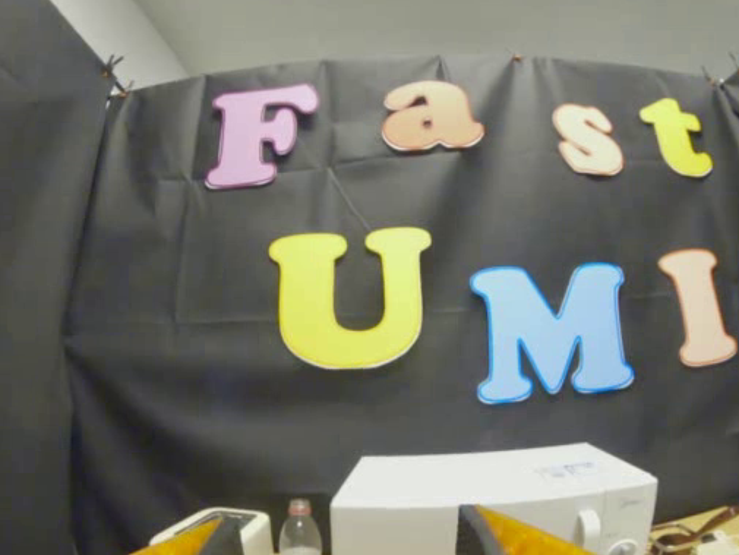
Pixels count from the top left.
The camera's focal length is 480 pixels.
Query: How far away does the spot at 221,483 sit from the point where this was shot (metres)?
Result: Roughly 0.866 m
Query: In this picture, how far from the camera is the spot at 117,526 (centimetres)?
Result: Roughly 83.3 cm
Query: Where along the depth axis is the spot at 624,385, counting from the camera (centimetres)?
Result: Roughly 91.2 cm
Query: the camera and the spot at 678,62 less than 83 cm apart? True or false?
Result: False
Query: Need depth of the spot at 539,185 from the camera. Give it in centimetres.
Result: Roughly 109.7 cm
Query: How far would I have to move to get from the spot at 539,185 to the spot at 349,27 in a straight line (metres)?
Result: Roughly 1.921 m
